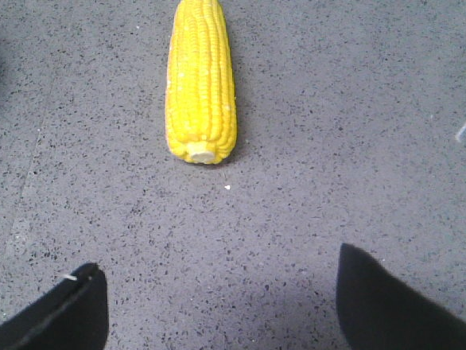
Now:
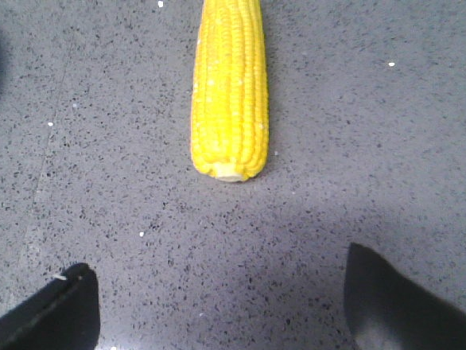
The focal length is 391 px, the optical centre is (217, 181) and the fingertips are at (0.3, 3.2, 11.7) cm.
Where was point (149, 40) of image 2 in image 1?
[128, 56]
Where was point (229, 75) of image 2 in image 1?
[197, 67]
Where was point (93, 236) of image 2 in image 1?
[77, 223]
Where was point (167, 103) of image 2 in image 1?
[145, 105]
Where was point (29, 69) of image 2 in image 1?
[20, 86]
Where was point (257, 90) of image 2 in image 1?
[223, 79]
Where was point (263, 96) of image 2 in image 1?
[229, 85]
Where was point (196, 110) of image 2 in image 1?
[169, 99]
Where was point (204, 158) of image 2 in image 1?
[178, 139]
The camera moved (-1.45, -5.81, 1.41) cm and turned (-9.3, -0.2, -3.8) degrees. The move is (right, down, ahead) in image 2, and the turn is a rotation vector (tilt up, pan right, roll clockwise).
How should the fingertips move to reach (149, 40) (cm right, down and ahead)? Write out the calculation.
In image 1: (128, 56)
Lens distortion: small
Without the rotation = (128, 56) rotated by (9.3, 0.2, 3.8) degrees = (134, -24)
Parallax in y = -24 - 40 = -64 px
Pixels from centre = -24 - 181 = -205 px
Depth = (focal length · move down - pixels from centre · move ahead) / parallax = (391 · (-5.81) - (-205) · 1.41) / (-64) = (-2271.71 - (-289.05)) / (-64) = -1982.66 / (-64) = 31.0 cm
Right of the camera = (x - centre x) · depth / focal length = (149 - 217) · 31.0 / 391 = -5.4 cm
Down from the camera = (y - centre y) · depth / focal length = (40 - 181) · 31.0 / 391 = -11.2 cm
Offset = (right, down, depth) - fingertips = (-5.4, -11.2, 31.0) - (0.3, 3.2, 11.7) = (-5.7, -14.4, 19.3) cm
Between the fingers? no
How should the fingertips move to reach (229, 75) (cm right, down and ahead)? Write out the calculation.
In image 1: (197, 67)
Lens distortion: small
Without the rotation = (197, 67) rotated by (9.3, 0.2, 3.8) degrees = (207, -7)
Parallax in y = -7 - 75 = -82 px
Pixels from centre = -7 - 181 = -188 px
Depth = (focal length · move down - pixels from centre · move ahead) / parallax = (391 · (-5.81) - (-188) · 1.41) / (-82) = (-2271.71 - (-265.08)) / (-82) = -2006.63 / (-82) = 24.5 cm
Right of the camera = (x - centre x) · depth / focal length = (229 - 217) · 24.5 / 391 = 0.8 cm
Down from the camera = (y - centre y) · depth / focal length = (75 - 181) · 24.5 / 391 = -6.6 cm
Offset = (right, down, depth) - fingertips = (0.8, -6.6, 24.5) - (0.3, 3.2, 11.7) = (0.5, -9.8, 12.8) cm
Between the fingers? no
